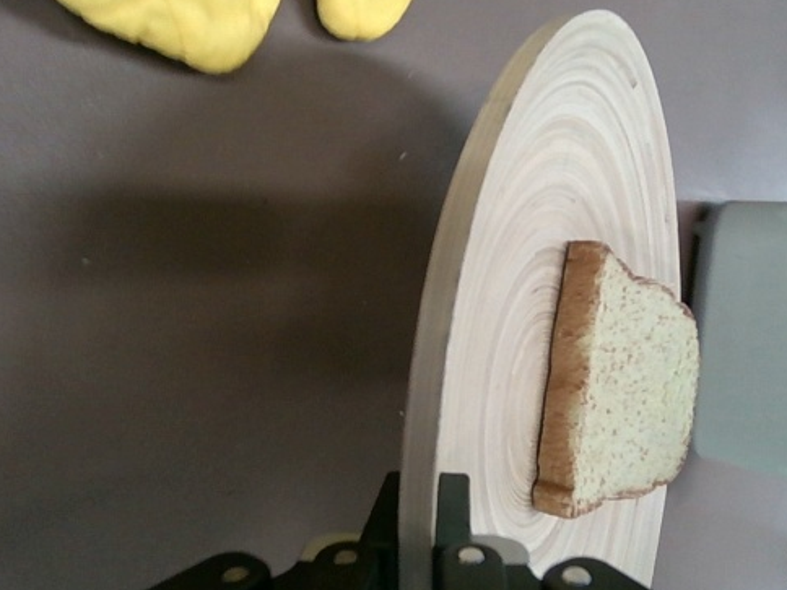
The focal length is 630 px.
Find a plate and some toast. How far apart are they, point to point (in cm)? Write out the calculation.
Plate: pixel (556, 192), depth ≈ 24.4 cm
Toast: pixel (621, 387), depth ≈ 28.9 cm
Offset across the image ≈ 9.0 cm
Depth offset = 28.9 − 24.4 = 4.5 cm
Total distance = √(offset across the image² + depth offset²) = √(9.0² + 4.5²) = 10.1 cm
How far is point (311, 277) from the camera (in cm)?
26.0
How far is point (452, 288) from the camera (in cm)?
14.0
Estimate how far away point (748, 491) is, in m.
0.833
